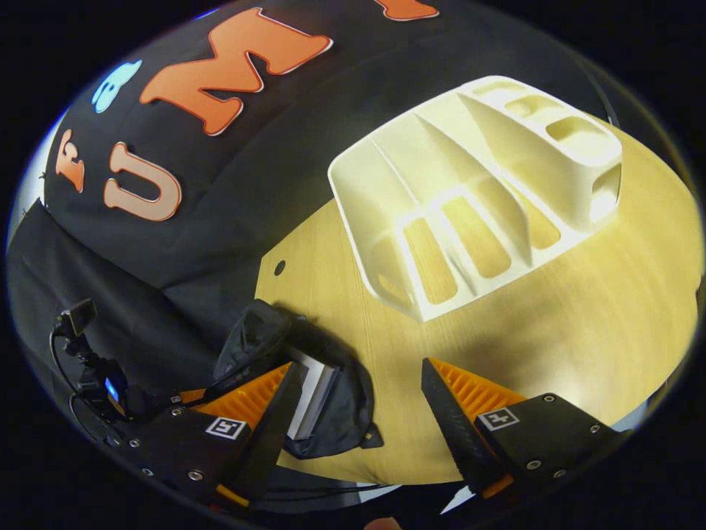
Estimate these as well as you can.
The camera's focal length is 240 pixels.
What is the true 3D distance from the bookshelf at (467, 199) to the books at (312, 386)?
40.1 cm.
Which is the more distant of the books at (312, 386) and point (314, 344)?
Point (314, 344).
camera to the schoolbag at (343, 402) distance pls
27.8 cm.
Estimate how far from the lens point (510, 377) is.
18.7 cm.
nearer the camera? the bookshelf at (467, 199) or point (196, 342)
The bookshelf at (467, 199).
Distance of point (313, 262) from the lens?
56.7 cm.
Point (326, 260) vs point (541, 288): how much deeper into the scene is the first?
32.0 cm.
